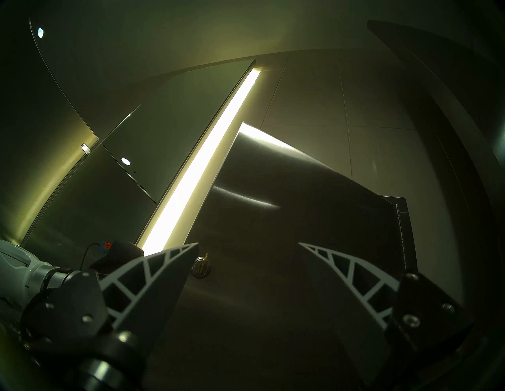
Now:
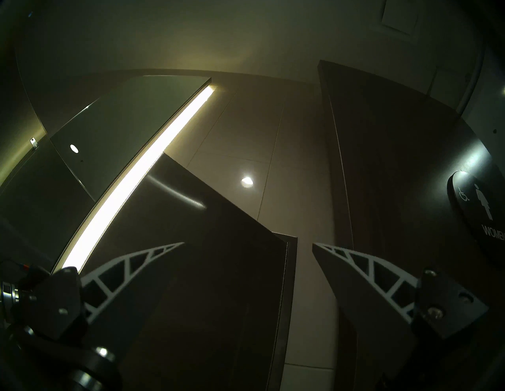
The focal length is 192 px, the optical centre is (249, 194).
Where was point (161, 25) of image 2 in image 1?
[193, 20]
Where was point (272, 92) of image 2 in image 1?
[321, 62]
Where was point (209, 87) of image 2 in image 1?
[254, 69]
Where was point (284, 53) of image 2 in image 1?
[325, 22]
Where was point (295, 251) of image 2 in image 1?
[408, 214]
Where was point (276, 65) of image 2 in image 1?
[318, 36]
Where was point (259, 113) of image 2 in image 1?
[316, 82]
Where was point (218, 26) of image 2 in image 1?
[251, 9]
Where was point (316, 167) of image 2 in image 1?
[399, 123]
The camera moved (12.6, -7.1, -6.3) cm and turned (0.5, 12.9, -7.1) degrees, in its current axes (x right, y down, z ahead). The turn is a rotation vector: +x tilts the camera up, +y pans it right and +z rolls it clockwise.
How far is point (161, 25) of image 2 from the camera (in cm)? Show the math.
In image 1: (193, 20)
Lens distortion: too large to triangulate
Estimated depth: about 107.7 cm
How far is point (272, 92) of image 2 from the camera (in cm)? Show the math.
In image 1: (321, 62)
Lens distortion: too large to triangulate
Estimated depth: about 112.6 cm
